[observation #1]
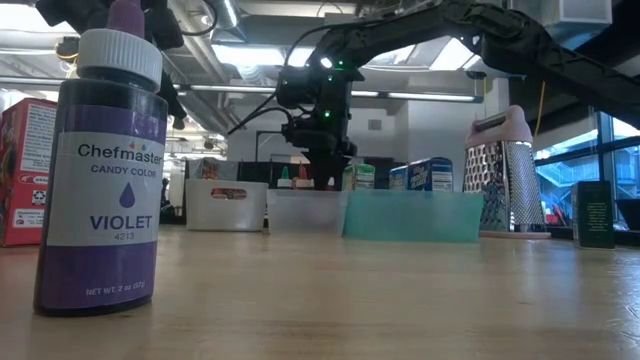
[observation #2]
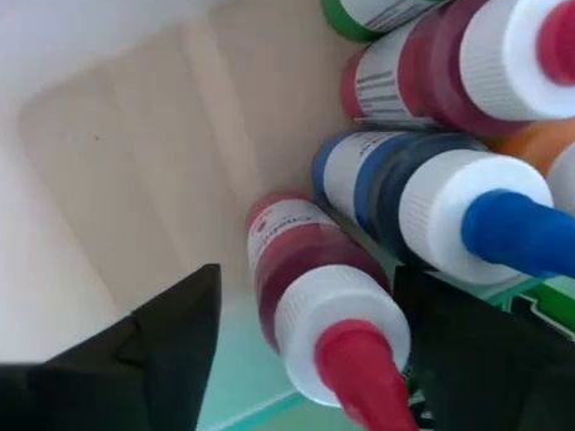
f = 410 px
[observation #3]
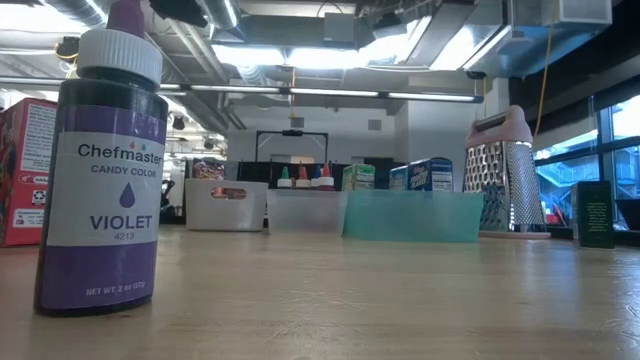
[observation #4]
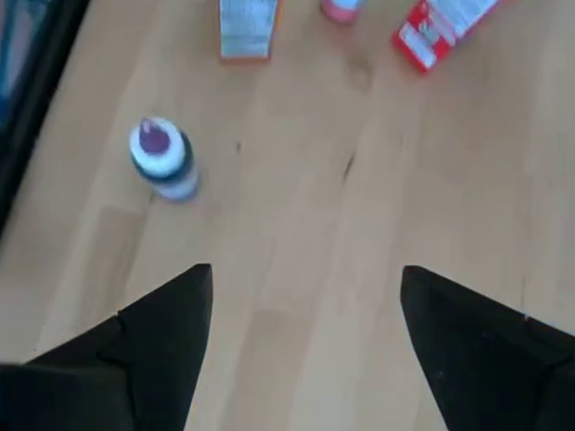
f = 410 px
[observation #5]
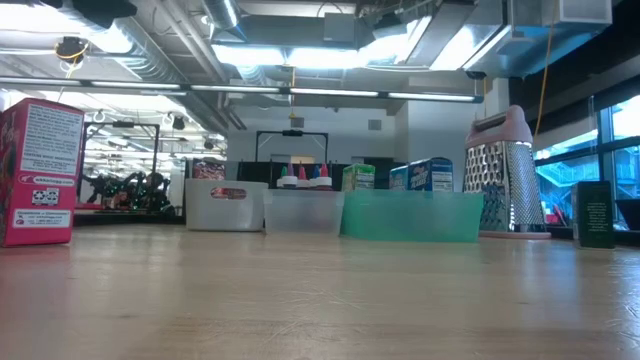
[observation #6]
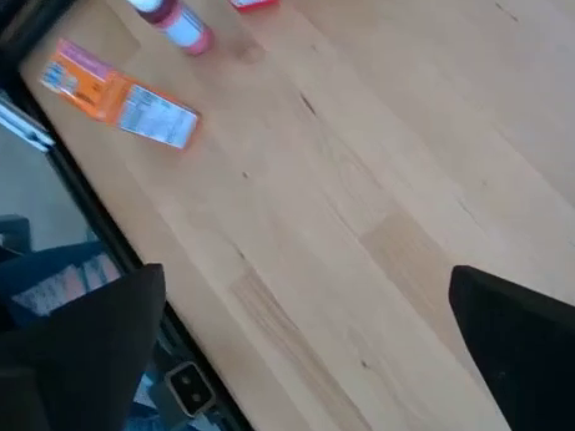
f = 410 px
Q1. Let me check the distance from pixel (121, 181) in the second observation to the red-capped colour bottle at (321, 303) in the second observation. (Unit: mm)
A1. The real-world distance between pixel (121, 181) in the second observation and the red-capped colour bottle at (321, 303) in the second observation is approximately 116mm.

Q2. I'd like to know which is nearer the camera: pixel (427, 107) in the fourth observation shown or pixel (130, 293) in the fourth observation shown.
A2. Comparing pixel (427, 107) in the fourth observation shown and pixel (130, 293) in the fourth observation shown, the smaller distance from the camera belongs to pixel (130, 293) in the fourth observation shown.

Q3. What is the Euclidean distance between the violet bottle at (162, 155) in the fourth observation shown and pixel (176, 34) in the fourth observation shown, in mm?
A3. From the violet bottle at (162, 155) in the fourth observation shown to pixel (176, 34) in the fourth observation shown it is 160mm.

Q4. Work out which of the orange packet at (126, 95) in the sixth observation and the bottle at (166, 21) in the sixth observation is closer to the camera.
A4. Between the orange packet at (126, 95) in the sixth observation and the bottle at (166, 21) in the sixth observation, the one more in the foreground is the orange packet.

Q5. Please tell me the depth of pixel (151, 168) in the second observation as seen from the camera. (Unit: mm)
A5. Pixel (151, 168) in the second observation sits 163mm from the camera.

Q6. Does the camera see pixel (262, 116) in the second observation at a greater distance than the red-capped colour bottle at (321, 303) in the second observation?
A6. Yes

